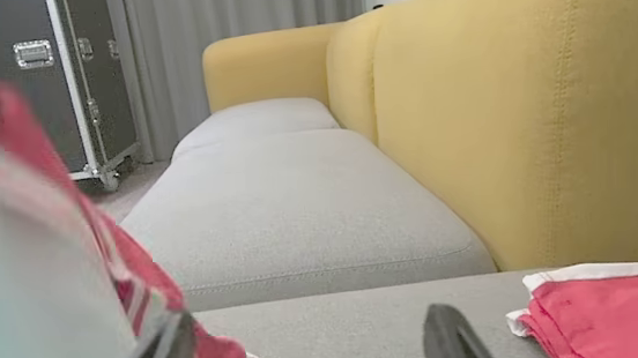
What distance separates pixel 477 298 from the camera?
0.470m

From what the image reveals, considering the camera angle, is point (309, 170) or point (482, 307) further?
point (309, 170)

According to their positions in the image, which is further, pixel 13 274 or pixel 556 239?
pixel 556 239

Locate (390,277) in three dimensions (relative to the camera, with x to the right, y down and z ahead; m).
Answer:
(0.088, 0.121, 0.695)

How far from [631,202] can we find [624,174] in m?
0.033

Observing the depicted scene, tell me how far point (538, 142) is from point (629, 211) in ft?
0.412

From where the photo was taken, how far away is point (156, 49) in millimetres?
3704

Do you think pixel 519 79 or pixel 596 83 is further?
pixel 519 79

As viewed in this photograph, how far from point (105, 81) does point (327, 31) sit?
1.192m

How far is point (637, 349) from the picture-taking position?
1.042ft

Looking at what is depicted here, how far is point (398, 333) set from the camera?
16.30 inches

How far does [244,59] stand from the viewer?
291.2cm

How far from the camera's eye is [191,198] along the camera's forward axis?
0.977 metres

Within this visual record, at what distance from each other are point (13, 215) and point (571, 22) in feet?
1.959

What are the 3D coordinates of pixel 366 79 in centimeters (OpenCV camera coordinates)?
(14.3, -29.4, 180.1)

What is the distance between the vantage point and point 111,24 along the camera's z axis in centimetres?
347.9

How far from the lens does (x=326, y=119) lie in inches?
82.15

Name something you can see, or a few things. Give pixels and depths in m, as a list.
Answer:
- garment [12, 305]: 0.173 m
- yellow cushion [577, 83]: 0.626 m
